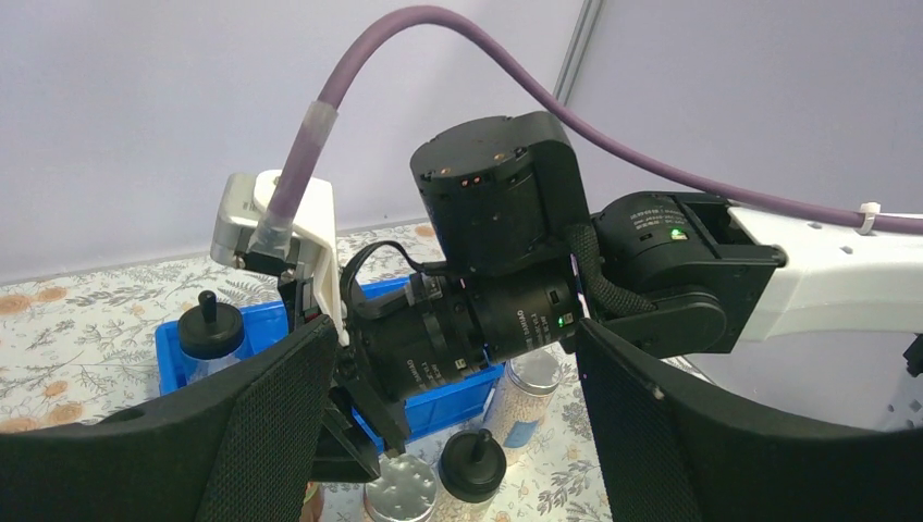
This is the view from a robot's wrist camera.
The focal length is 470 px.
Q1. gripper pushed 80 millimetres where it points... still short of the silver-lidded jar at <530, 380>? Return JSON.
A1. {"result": true}

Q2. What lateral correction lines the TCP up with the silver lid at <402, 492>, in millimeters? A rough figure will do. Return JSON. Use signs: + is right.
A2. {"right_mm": -45}

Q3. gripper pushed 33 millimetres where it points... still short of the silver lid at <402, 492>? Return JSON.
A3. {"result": false}

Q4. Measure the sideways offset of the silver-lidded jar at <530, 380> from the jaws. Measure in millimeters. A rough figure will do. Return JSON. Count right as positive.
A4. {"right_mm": 70}

